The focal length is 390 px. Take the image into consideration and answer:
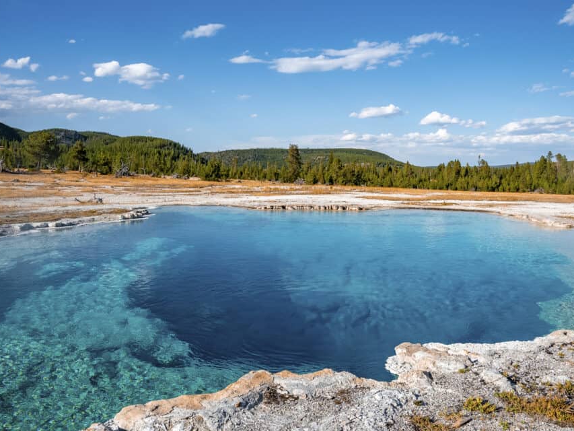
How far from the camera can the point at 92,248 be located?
2345 cm

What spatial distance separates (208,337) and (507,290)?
13.4 meters

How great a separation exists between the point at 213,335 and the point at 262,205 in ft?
121

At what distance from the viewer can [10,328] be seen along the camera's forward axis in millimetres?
12445

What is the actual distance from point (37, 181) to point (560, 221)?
8345cm

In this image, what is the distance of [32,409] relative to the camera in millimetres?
8399

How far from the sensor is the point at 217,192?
73909 millimetres

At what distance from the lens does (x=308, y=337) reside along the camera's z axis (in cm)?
1255

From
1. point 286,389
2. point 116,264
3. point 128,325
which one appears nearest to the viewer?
point 286,389

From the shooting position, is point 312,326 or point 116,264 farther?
point 116,264

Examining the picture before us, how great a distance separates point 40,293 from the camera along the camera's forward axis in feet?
51.9

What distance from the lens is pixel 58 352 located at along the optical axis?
11.0 meters

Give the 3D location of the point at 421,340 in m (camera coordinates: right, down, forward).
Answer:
(4.27, 3.96, 12.22)

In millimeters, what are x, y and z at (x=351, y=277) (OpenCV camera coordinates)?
(3197, 3080, 19105)

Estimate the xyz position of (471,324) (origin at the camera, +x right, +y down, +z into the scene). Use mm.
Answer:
(6494, 3829, 13558)

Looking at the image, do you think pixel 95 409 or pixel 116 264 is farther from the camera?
pixel 116 264

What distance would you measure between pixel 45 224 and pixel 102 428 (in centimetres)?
2625

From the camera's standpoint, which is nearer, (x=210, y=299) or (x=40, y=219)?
(x=210, y=299)

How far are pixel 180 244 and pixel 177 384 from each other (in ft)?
55.5

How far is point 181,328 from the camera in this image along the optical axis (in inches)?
508

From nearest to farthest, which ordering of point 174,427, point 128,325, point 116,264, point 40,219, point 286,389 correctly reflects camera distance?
point 174,427
point 286,389
point 128,325
point 116,264
point 40,219

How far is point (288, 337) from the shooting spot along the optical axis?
1247 cm

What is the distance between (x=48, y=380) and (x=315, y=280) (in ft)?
38.3
